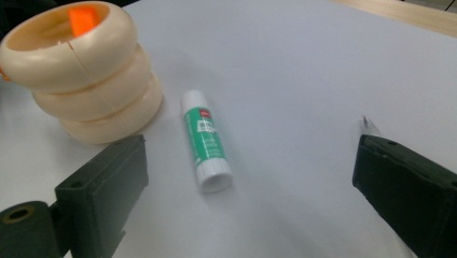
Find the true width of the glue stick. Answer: around 21 mm
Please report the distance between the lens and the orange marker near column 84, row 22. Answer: around 205 mm
